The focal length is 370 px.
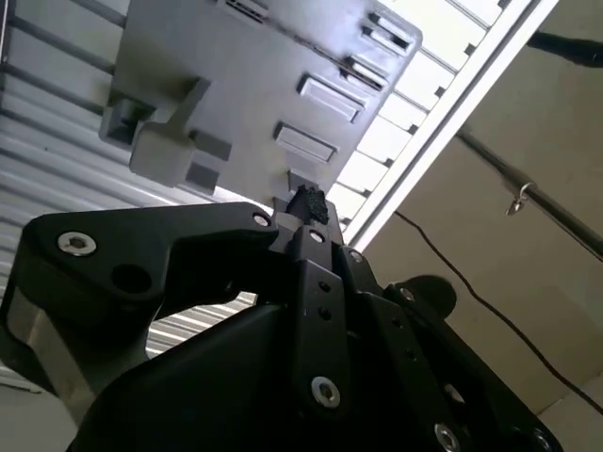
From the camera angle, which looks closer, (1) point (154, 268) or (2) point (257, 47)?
(1) point (154, 268)

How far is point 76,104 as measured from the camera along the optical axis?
1.058 ft

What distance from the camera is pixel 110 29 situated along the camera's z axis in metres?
0.293

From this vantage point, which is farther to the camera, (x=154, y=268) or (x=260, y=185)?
(x=260, y=185)

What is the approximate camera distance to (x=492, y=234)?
4.835ft

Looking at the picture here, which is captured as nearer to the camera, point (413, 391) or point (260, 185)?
point (413, 391)

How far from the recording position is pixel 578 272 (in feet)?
5.359

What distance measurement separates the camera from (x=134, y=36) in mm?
293

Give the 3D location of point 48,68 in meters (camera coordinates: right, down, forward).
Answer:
(-0.209, -0.130, 0.305)

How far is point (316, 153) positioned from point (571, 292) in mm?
1876

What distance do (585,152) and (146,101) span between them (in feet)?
4.934

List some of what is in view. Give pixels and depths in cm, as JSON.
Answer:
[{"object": "grey plastic tray", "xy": [218, 56], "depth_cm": 30.3}]

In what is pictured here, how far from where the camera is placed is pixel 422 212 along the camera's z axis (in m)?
1.386

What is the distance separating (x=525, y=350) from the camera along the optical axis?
1.939 metres

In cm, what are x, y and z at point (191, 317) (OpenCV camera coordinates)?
(-14.0, 11.9, 47.9)

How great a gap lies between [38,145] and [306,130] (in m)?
0.248

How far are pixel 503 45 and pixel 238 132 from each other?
0.243 metres

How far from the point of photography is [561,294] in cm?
170.5
